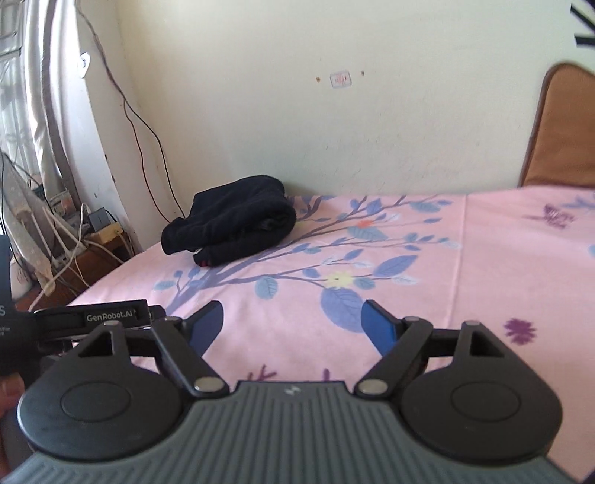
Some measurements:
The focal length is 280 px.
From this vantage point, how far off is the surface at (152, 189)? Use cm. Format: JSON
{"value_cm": 66.2}
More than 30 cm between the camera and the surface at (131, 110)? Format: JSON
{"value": true}
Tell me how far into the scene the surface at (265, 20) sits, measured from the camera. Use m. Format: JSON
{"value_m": 0.363}
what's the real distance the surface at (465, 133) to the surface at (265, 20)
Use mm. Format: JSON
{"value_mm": 375}
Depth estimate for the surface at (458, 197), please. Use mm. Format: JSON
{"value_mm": 332}
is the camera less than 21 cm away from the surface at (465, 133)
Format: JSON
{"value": false}
